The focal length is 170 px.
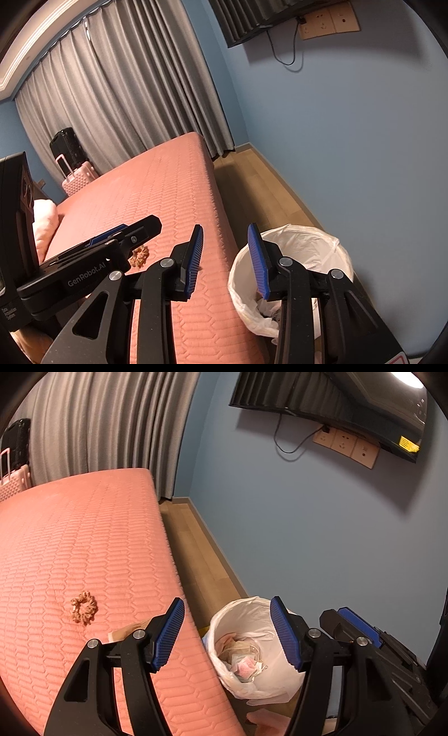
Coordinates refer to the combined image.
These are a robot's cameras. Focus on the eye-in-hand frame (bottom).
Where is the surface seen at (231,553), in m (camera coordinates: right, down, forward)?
(0.025, -0.010, 1.126)

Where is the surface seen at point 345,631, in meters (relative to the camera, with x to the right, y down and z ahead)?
(0.084, 0.055, 0.093)

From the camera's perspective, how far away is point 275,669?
1.360 feet

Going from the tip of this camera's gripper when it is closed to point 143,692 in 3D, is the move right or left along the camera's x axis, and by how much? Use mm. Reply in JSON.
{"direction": "left", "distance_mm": 31}

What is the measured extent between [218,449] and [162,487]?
763 mm

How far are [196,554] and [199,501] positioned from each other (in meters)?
0.523

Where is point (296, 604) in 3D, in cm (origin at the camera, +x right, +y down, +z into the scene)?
(30.6, 21.5, 69.8)

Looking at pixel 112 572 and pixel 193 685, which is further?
pixel 112 572

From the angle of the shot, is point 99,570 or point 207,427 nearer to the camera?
point 99,570

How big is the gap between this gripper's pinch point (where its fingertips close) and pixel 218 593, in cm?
92.8

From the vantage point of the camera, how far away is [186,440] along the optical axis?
1.292 m

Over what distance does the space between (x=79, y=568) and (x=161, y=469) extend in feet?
4.513

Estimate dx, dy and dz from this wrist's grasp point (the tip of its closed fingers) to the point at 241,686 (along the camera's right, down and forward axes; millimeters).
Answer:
(26, 208, 118)

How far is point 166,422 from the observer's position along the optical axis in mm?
1097

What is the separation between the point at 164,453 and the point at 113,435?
1.732ft

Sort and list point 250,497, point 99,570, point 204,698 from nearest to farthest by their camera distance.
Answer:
point 204,698 < point 99,570 < point 250,497

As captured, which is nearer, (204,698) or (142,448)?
(204,698)

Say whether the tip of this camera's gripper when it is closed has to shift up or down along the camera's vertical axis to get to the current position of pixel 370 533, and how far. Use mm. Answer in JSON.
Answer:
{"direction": "up", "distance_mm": 102}

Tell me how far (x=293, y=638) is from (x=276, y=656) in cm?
46.1

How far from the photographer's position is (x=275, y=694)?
24.2 cm

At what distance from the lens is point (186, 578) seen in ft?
3.476

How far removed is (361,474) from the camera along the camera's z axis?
0.368 meters

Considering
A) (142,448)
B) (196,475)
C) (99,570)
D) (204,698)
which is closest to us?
(204,698)

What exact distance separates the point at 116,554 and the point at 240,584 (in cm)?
77.4

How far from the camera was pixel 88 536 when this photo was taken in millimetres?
421

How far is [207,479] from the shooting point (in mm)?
1297

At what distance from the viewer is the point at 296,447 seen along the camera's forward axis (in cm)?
55.9
